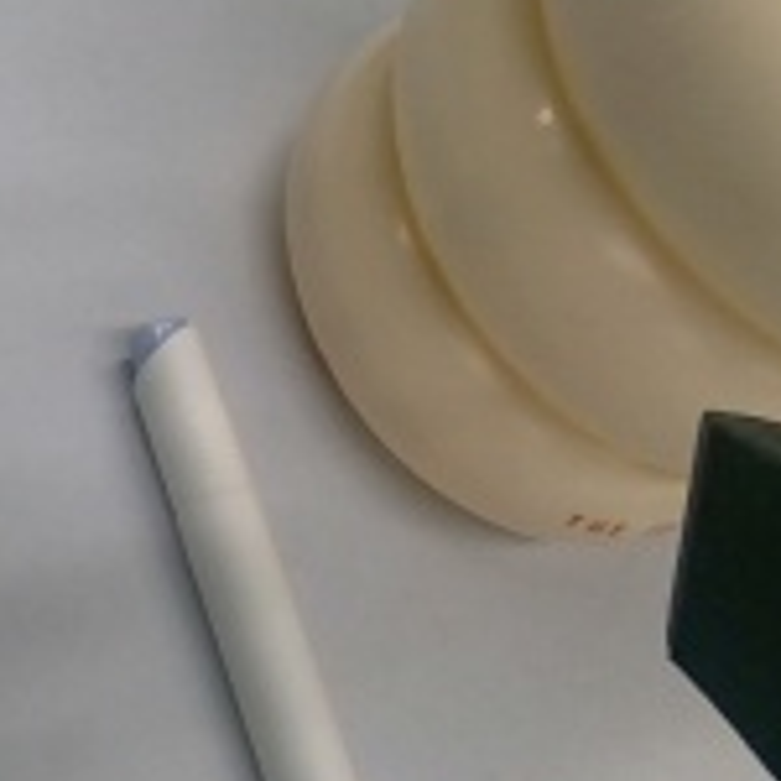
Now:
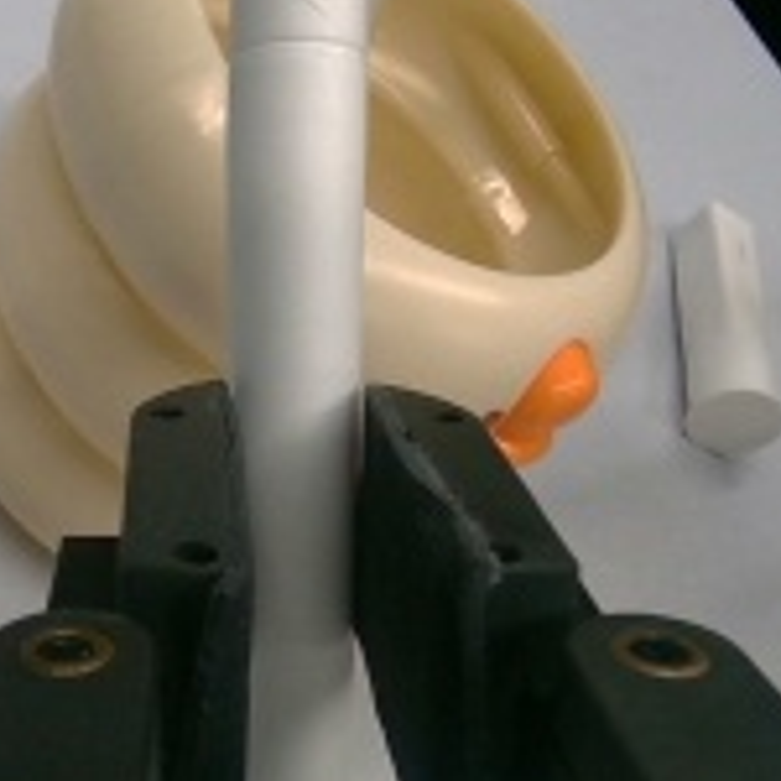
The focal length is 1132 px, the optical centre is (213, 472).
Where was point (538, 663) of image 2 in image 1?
on the gripper
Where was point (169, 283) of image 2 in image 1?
[695, 183]
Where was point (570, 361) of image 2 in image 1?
out of view
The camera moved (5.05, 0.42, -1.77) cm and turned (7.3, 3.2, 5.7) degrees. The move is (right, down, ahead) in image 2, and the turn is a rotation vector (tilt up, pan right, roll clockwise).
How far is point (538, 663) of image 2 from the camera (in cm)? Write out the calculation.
In image 1: it moves with the camera, so can't triangulate
Depth ≈ 7.2 cm
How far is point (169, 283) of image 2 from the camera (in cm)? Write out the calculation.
In image 1: (695, 183)
Lens distortion: small
Without the rotation = (695, 183) rotated by (-7.3, -3.2, -5.7) degrees = (588, 296)
Disparity in x = 588 − 169 = 419 px
Pixels from centre = 588 − 213 = 375 px
Depth = (focal length × move right − pixels from centre × move ahead) / disparity = (1132 × 5.05 − 375 × (-1.77)) / 419 = (5716.6 − (-663.75)) / 419 = 6380.35 / 419 = 15.2 cm
